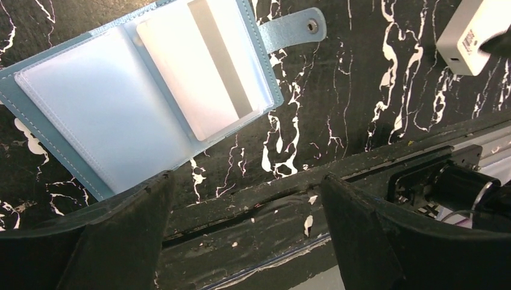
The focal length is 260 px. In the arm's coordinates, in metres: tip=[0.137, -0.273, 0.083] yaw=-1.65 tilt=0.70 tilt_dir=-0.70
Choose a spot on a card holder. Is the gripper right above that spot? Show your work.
Card holder: at (143, 92)
Where the gripper would land: (212, 147)
Offset right in the image ≈ -0.046 m
Offset up in the image ≈ 0.045 m
Image right, in the arm's axes = (cos(yaw), sin(yaw)) = (cos(-1.65), sin(-1.65)) = (-0.079, -0.997)
Image up, in the arm's axes = (-sin(yaw), cos(yaw)) = (0.997, -0.079)
Move = offset right * image right + offset up * image up = -0.046 * (-0.079, -0.997) + 0.045 * (0.997, -0.079) = (0.048, 0.042) m
Goal = tip + move = (0.137, -0.273) + (0.048, 0.042) = (0.185, -0.231) m
Distance to move = sqrt(0.048^2 + 0.042^2) = 0.064 m
Lined up (within 0.02 m)? 0.064 >= 0.02, so no
